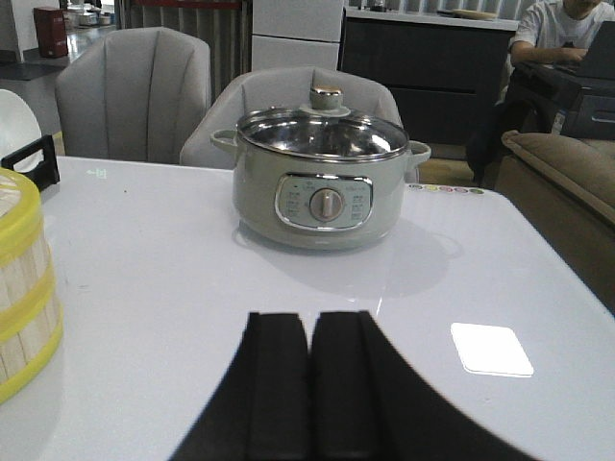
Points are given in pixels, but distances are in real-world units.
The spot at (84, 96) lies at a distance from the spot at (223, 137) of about 39.3 inches.
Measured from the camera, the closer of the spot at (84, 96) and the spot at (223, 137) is the spot at (223, 137).
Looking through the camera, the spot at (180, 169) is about 34.2 inches away.
